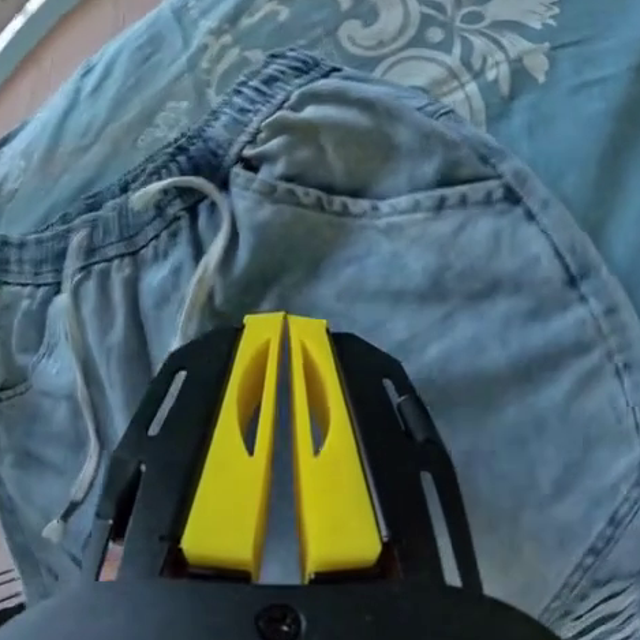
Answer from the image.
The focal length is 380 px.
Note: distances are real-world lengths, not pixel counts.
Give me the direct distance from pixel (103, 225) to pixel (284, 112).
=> approximately 150 mm
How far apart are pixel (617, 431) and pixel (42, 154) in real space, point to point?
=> approximately 495 mm
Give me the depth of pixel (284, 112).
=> approximately 187 mm
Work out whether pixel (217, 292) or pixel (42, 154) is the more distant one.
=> pixel (42, 154)
